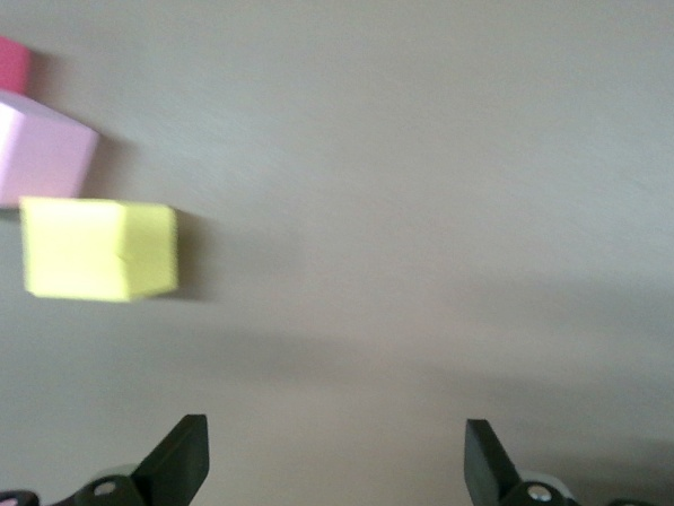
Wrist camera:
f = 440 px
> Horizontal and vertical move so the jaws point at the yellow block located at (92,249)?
153 millimeters left, 70 millimeters up
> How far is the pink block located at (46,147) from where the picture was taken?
279 millimeters
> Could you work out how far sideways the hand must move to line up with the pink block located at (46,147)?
194 millimeters left
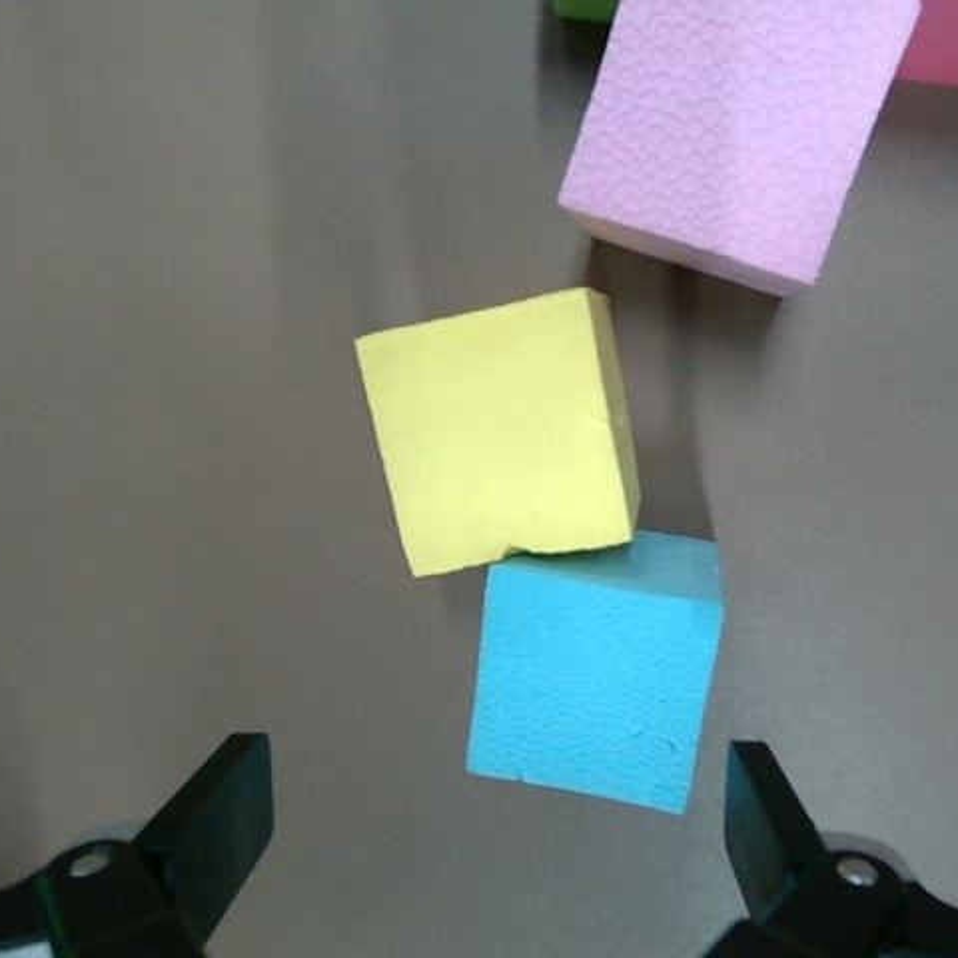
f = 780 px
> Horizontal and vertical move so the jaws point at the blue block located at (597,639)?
22 millimeters right, 22 millimeters up
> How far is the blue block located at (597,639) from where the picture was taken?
194 millimeters
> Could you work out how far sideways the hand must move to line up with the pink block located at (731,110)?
49 millimeters right
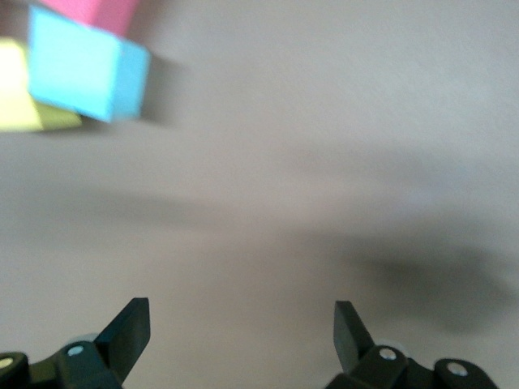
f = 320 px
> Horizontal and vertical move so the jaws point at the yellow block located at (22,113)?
170 millimeters left, 119 millimeters up
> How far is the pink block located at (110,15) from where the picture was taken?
243 millimeters
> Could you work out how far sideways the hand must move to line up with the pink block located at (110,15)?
108 millimeters left
